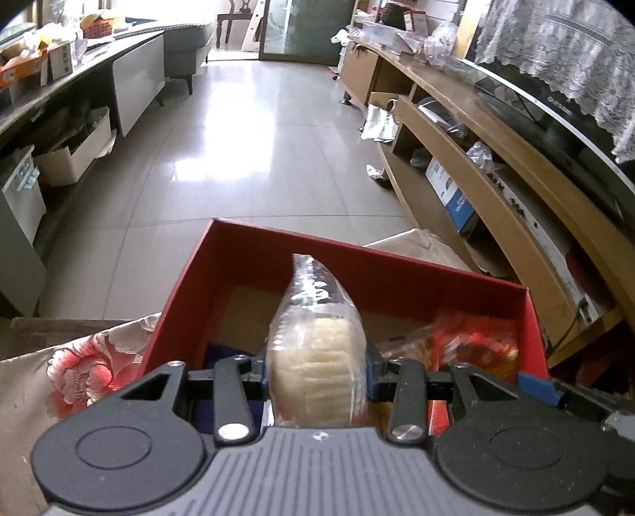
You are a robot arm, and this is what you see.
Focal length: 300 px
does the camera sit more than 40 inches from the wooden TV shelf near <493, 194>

no

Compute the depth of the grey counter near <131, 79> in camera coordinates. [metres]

approx. 0.674 metres

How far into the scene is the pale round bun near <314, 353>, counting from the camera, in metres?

approx. 0.110 metres

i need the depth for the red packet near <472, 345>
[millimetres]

approx. 173 millimetres

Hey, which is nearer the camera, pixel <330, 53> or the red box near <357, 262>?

the red box near <357, 262>

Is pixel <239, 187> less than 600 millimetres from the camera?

no

